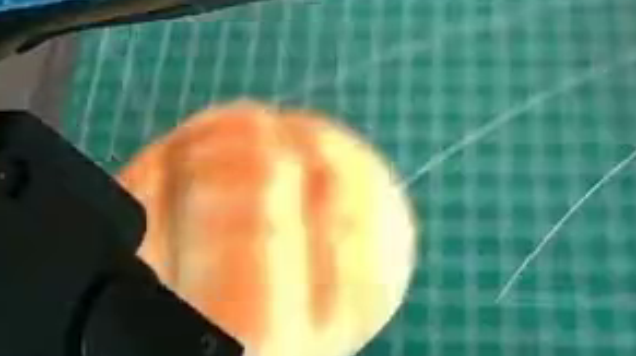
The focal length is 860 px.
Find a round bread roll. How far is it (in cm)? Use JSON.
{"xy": [280, 221], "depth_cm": 20.5}
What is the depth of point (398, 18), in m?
0.280
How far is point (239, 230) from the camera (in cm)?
20.1
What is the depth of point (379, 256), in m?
0.216
